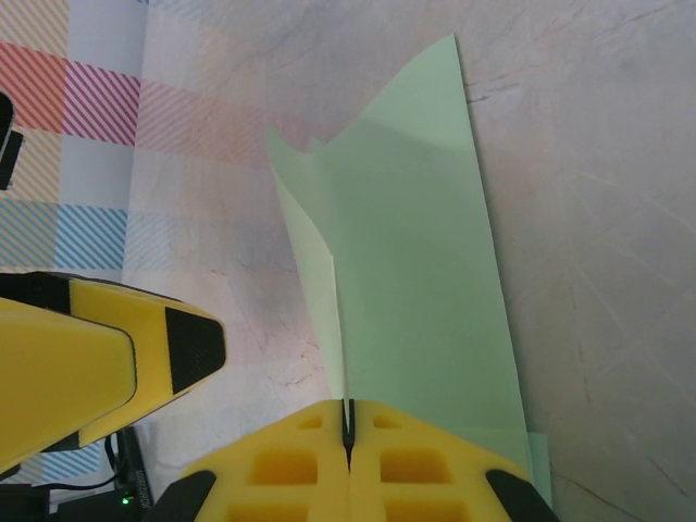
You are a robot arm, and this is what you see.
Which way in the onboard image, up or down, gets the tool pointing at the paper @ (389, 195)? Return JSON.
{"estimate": "up"}
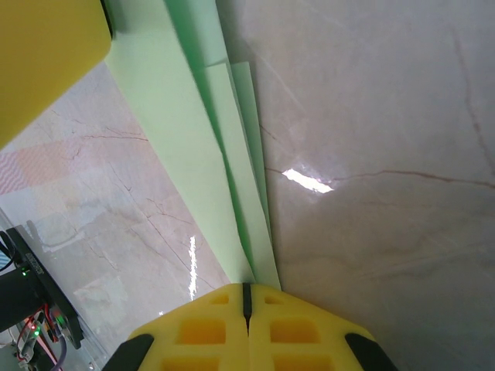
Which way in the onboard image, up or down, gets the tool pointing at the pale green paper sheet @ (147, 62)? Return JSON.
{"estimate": "up"}
